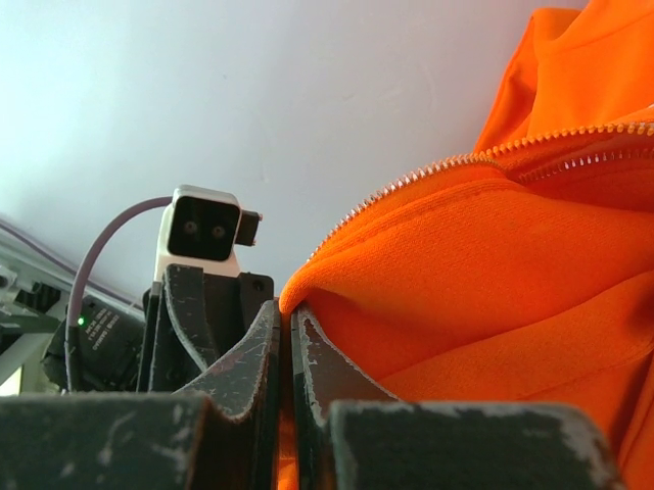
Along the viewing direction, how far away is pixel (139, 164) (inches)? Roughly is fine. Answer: About 24 in.
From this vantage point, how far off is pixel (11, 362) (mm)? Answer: About 3803 mm.
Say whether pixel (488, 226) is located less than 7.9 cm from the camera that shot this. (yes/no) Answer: No.
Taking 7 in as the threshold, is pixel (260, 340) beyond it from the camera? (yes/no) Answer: No.
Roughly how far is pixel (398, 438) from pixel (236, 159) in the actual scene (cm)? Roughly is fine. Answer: About 59 cm.
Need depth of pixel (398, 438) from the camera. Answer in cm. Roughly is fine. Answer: About 3 cm.
